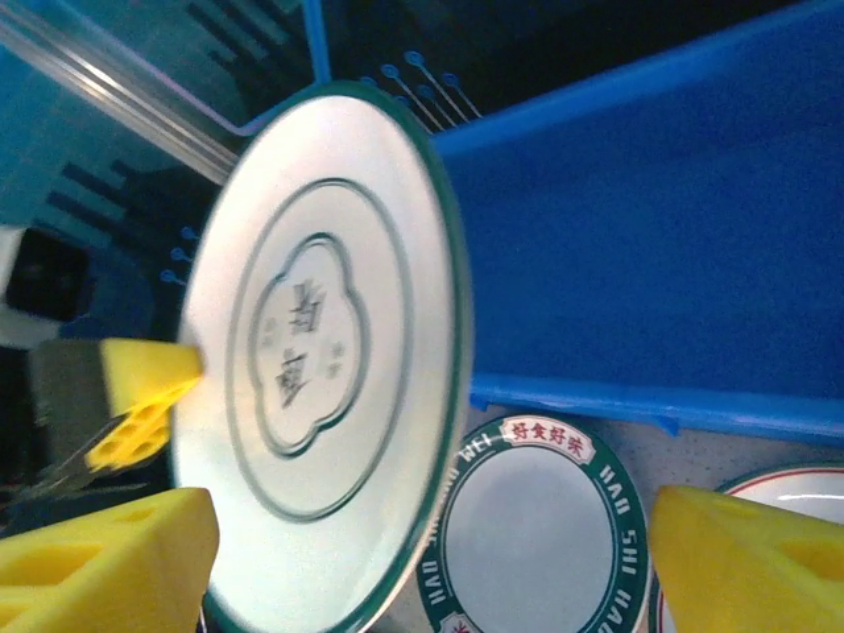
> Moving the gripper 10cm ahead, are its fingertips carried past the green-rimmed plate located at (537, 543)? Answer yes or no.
no
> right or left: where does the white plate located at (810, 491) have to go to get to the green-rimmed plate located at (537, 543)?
left
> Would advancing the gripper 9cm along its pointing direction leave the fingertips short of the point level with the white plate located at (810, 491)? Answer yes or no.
yes
